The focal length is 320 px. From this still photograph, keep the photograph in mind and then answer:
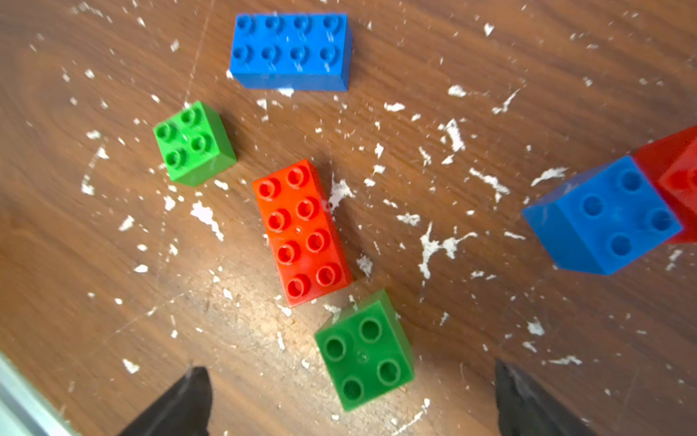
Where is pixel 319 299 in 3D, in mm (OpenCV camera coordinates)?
(-16, 41, 175)

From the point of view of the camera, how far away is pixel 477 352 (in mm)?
161

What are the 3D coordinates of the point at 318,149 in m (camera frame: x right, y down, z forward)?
(-0.017, -0.037, 0.181)

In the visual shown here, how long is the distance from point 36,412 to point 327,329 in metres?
0.207

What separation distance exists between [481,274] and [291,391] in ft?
0.377

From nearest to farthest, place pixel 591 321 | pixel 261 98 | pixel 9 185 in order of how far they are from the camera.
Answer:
1. pixel 591 321
2. pixel 261 98
3. pixel 9 185

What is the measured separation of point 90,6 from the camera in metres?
0.212

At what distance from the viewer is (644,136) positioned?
0.157m

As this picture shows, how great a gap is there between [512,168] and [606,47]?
0.075m

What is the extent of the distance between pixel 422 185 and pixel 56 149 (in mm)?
240

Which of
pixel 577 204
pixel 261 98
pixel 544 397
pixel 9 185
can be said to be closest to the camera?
pixel 544 397

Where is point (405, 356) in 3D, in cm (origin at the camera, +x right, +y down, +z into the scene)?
(2.3, 5.1, 13.0)

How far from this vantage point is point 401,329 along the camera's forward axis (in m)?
0.157

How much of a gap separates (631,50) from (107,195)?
306 millimetres

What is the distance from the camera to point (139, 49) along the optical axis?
0.667 ft

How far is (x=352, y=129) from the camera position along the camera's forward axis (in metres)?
0.179

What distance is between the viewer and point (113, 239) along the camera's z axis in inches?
7.72

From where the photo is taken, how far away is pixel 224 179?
18.8 centimetres

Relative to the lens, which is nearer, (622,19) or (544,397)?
(544,397)

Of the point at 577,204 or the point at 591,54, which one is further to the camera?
the point at 591,54

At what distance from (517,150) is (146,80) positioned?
0.747 feet

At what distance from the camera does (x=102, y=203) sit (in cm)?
19.9

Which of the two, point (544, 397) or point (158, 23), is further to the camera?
point (158, 23)
